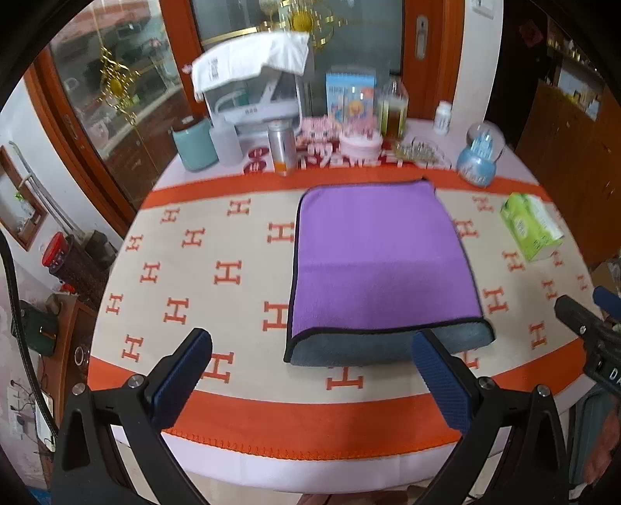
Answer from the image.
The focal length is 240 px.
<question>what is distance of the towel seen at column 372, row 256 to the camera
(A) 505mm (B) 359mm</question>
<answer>(B)</answer>
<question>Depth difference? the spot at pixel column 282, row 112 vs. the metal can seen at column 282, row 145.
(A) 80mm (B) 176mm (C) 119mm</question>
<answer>(A)</answer>
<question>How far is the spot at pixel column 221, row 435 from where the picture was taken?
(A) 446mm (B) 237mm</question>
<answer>(B)</answer>
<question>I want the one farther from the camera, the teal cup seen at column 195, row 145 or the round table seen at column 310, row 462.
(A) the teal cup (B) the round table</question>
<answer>(A)</answer>
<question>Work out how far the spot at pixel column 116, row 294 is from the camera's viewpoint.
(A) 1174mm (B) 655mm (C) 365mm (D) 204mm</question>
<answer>(C)</answer>
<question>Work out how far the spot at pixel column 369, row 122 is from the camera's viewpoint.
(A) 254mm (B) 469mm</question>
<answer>(B)</answer>
